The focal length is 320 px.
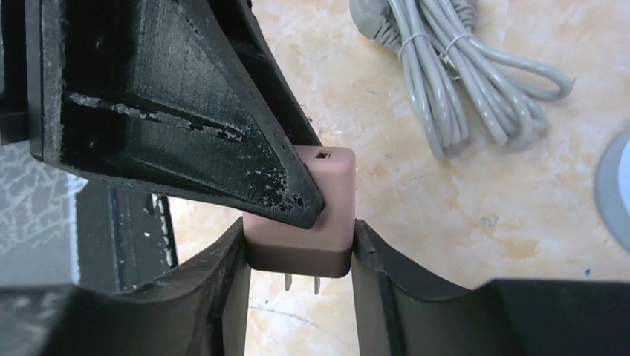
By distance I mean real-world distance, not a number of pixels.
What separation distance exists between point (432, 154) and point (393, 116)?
4.6cm

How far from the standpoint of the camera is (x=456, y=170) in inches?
9.53

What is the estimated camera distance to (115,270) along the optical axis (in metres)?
0.325

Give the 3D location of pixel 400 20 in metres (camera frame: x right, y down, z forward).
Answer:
(0.063, -0.120, 0.239)

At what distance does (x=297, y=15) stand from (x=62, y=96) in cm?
29.1

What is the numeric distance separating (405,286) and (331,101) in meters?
0.241

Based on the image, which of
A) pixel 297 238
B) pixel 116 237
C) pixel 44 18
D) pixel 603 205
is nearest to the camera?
pixel 44 18

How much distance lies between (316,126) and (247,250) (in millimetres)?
197

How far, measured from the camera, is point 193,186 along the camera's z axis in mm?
105

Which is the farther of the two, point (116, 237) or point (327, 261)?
point (116, 237)

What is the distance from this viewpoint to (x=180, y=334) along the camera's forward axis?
2.16 inches

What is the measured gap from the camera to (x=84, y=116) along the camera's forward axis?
0.304 ft

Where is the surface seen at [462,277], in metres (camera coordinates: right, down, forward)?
(0.103, 0.069, 0.224)

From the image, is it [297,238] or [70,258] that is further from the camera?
[70,258]

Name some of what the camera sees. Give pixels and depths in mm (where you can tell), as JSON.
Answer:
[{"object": "table", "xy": [520, 193], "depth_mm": 224}, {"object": "prongs", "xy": [317, 285]}]

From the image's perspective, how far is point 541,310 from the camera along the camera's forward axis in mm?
33

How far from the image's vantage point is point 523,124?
204 millimetres

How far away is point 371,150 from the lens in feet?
0.882
